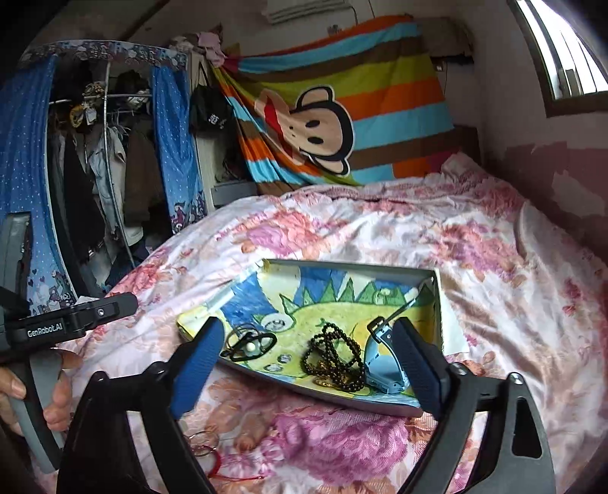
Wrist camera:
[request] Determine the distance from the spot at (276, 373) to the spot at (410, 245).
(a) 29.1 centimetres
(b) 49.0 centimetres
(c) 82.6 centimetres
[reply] b
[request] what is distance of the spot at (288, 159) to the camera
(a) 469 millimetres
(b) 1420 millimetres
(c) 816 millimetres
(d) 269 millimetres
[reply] b
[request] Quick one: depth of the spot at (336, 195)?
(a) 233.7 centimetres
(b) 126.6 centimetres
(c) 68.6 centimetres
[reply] b
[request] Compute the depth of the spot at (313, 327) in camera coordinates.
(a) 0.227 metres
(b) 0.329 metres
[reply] b
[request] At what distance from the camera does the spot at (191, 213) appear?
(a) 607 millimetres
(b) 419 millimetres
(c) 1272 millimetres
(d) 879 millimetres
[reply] c
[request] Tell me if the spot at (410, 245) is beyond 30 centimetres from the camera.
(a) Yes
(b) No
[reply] a
